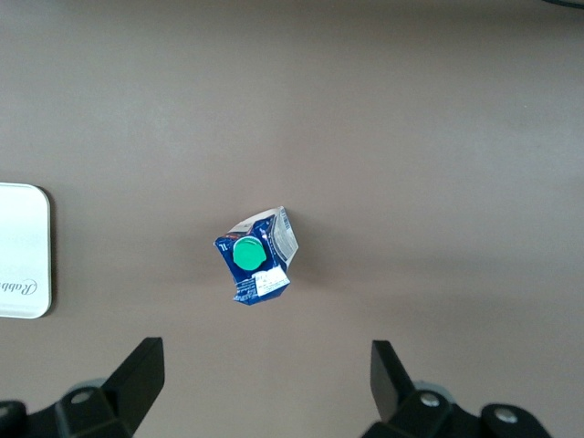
(1) Please report the left/right offset of the green cap at (248, 248) from the gripper. Report lengths in metres. Roughly is fine.
Solution: left: 0.03 metres
